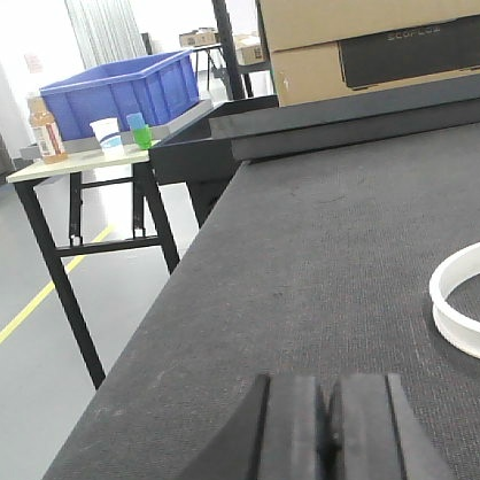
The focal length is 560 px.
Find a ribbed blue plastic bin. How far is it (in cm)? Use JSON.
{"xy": [123, 83], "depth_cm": 164.8}
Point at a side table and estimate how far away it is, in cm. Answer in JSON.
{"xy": [77, 167], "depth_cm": 158.5}
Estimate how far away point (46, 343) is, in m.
2.446
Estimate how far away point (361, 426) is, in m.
0.091
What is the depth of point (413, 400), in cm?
34.3
